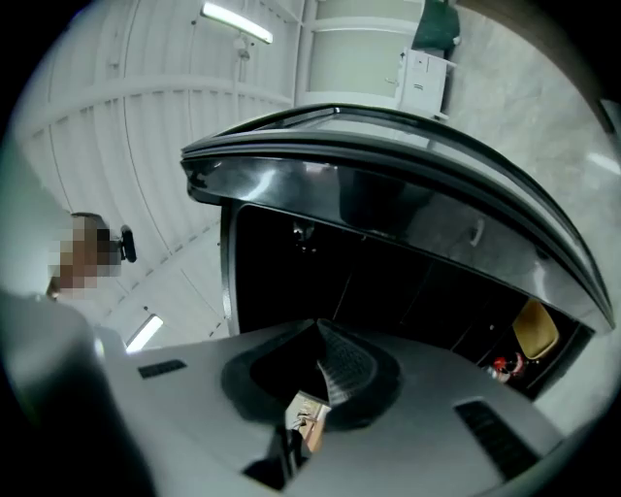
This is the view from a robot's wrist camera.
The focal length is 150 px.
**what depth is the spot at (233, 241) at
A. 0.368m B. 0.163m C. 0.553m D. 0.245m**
B

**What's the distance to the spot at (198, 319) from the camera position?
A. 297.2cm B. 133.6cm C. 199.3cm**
C

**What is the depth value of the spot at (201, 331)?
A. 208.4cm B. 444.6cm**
A

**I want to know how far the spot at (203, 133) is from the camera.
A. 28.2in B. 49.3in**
B

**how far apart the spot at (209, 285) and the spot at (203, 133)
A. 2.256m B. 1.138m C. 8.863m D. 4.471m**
A

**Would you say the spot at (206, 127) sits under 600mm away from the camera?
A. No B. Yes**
A

